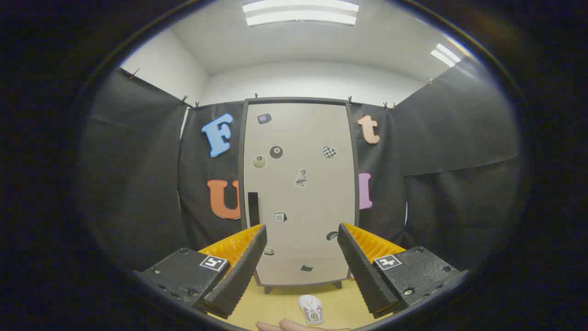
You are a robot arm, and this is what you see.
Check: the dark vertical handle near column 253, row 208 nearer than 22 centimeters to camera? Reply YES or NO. NO
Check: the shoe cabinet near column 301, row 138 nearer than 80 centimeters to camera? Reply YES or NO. YES
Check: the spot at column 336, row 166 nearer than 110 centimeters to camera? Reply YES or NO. YES
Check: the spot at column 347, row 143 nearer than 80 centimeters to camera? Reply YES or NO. YES
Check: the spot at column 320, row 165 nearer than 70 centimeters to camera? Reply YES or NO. YES
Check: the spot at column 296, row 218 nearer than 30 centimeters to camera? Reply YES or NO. NO
